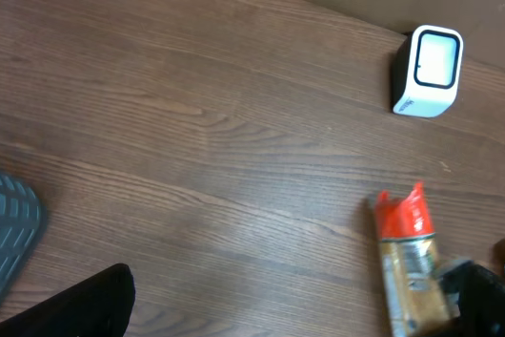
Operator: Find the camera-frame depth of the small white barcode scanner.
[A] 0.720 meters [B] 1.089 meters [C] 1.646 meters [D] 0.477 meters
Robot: [D] 0.477 meters
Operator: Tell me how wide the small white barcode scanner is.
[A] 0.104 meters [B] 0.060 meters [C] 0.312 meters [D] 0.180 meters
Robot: [A] 0.104 meters
